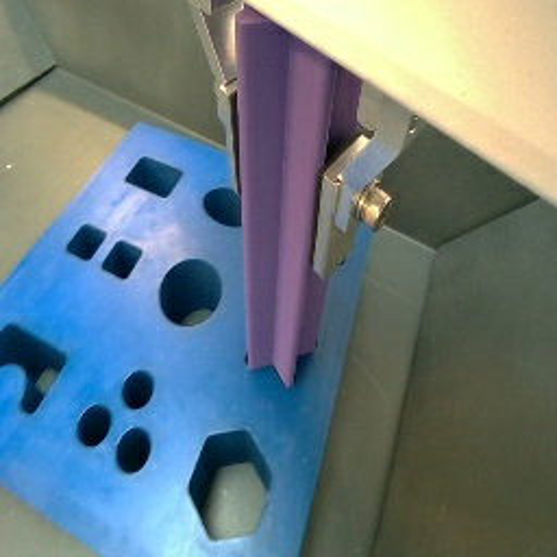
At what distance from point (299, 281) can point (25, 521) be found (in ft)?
0.691

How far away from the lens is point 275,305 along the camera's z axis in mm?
171

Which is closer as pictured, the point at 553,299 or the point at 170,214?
the point at 553,299

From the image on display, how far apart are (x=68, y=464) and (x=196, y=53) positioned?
0.308 m

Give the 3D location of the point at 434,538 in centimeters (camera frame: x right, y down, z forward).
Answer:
(8.8, 10.6, 18.2)

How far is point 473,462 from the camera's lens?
188mm

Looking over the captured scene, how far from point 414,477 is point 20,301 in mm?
270

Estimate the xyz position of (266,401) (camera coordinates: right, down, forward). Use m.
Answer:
(-0.003, 0.054, 0.198)

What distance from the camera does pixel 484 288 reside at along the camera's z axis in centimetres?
24.9

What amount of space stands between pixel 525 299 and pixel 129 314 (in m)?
0.259

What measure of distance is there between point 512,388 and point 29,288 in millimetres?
310

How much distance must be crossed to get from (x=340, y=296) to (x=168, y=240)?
129 mm

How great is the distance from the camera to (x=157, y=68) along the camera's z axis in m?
0.383

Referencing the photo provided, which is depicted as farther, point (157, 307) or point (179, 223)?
point (179, 223)

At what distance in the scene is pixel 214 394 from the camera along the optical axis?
19.9 cm

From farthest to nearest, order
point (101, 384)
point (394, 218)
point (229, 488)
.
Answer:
point (394, 218), point (229, 488), point (101, 384)

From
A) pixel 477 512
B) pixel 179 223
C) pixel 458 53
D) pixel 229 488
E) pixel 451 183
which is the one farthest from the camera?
pixel 451 183

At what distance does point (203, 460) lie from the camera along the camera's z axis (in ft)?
0.633

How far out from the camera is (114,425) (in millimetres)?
190

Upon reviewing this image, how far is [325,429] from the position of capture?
192 millimetres

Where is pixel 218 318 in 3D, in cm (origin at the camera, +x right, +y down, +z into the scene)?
(-3.5, 2.0, 22.3)

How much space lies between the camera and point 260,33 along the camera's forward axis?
0.099 meters

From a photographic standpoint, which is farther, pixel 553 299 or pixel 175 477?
pixel 553 299
